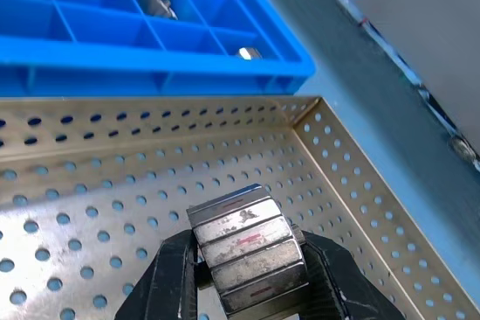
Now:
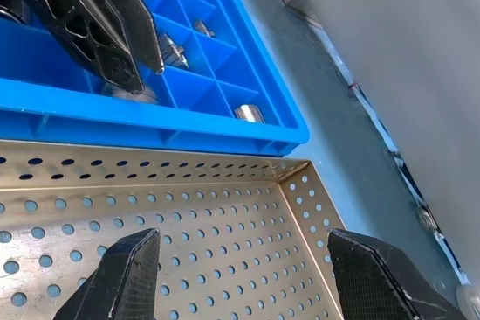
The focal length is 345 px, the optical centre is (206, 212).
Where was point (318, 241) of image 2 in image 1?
[341, 179]
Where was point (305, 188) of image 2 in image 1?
[319, 126]
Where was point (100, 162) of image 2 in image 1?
[99, 116]
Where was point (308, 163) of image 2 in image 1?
[319, 99]
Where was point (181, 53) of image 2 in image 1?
[168, 7]
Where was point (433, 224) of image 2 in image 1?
[471, 153]
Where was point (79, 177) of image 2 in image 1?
[83, 137]
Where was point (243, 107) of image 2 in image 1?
[241, 50]
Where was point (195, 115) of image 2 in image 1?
[186, 56]
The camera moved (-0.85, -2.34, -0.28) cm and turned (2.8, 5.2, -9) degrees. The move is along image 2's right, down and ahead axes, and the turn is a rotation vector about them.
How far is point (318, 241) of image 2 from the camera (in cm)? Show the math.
Match in image 1: (341, 179)
Lens distortion: small
Without the rotation = (341, 179) rotated by (-2.8, -5.2, 9) degrees = (308, 215)
Parallax in y = 215 - 241 = -26 px
Pixels from centre = 215 - 212 = 3 px
Depth = (focal length · move down - pixels from centre · move ahead) / parallax = (345 · (-2.34) - 3 · (-0.28)) / (-26) = (-807.3 - (-0.84)) / (-26) = -806.46 / (-26) = 31.0 cm
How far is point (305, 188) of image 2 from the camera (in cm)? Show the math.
Match in image 1: (319, 126)
Lens distortion: small
Without the rotation = (319, 126) rotated by (-2.8, -5.2, 9) degrees = (295, 161)
Parallax in y = 161 - 188 = -27 px
Pixels from centre = 161 - 212 = -51 px
Depth = (focal length · move down - pixels from centre · move ahead) / parallax = (345 · (-2.34) - (-51) · (-0.28)) / (-27) = (-807.3 - 14.28) / (-27) = -821.58 / (-27) = 30.4 cm
